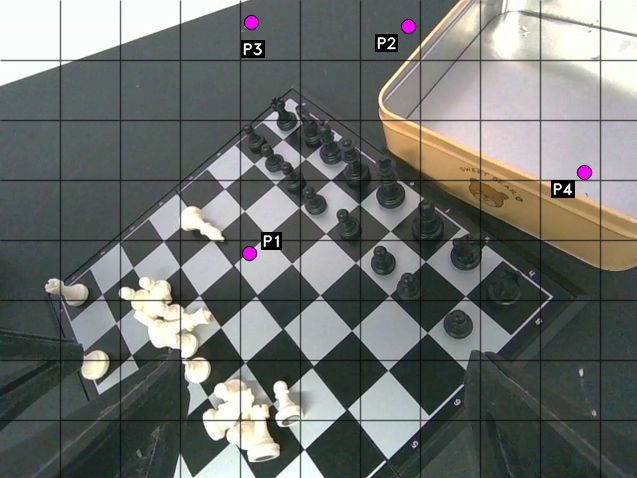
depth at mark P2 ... 36.4 cm.
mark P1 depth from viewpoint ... 28.2 cm.
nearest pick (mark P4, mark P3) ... Mark P4.
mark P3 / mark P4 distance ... 37.1 cm.
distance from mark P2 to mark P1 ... 26.4 cm.
